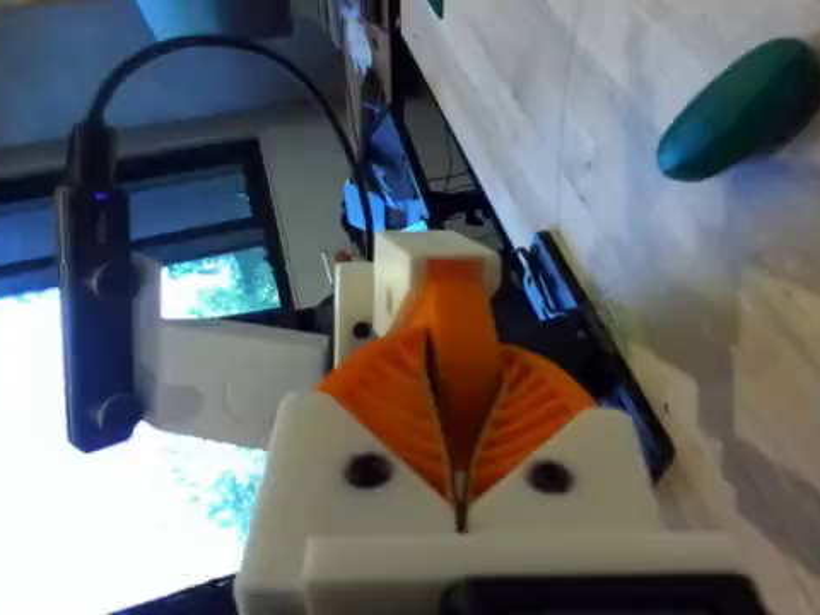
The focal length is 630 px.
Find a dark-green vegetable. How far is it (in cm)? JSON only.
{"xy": [743, 106], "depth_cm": 23.5}
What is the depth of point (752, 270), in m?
0.286
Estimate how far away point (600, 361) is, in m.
0.431
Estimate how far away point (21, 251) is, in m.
3.626
